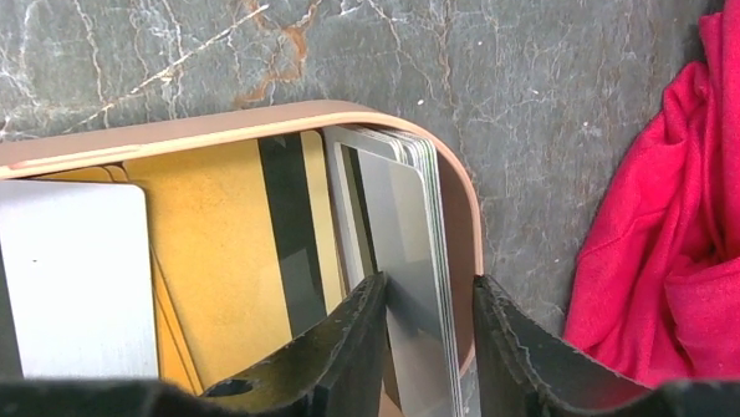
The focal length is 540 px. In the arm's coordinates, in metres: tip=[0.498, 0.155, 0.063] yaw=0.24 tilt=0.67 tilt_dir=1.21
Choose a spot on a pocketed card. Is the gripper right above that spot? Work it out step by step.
Pocketed card: pixel (30, 254)
Spot straight below the gripper: (426, 280)
Offset right in the image ≈ -0.098 m
Offset up in the image ≈ 0.011 m
Image right, in the arm's axes = (cos(yaw), sin(yaw)) = (cos(0.24), sin(0.24)) = (0.971, 0.238)
Image up, in the arm's axes = (-sin(yaw), cos(yaw)) = (-0.238, 0.971)
Move = offset right × image right + offset up × image up = -0.098 × (0.971, 0.238) + 0.011 × (-0.238, 0.971) = (-0.098, -0.013) m
New position = tip + move = (0.498, 0.155) + (-0.098, -0.013) = (0.400, 0.142) m
Length of the move = √((-0.098)² + (-0.013)²) = 0.099 m
Lined up (within 0.02 m)? 0.099 ≥ 0.02, so no
